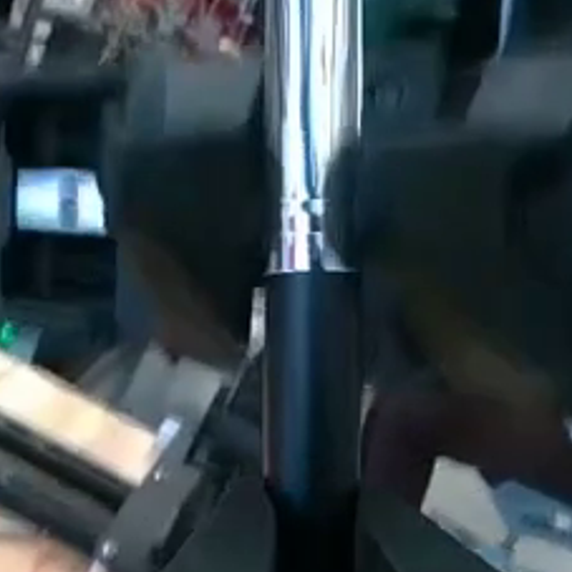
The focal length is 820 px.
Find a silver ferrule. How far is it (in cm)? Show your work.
Position in the image: (316, 26)
Edge pixels: (268, 98), (359, 98)
Span in the image = 359 - 268 = 91 px
Real span ≈ 1.0 cm
Distance = focal length · real span / span in the image = 820 · 1.0 / 91 = 9.0 cm
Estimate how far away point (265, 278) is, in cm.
9.7
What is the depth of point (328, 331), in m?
0.095
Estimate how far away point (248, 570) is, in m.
0.079
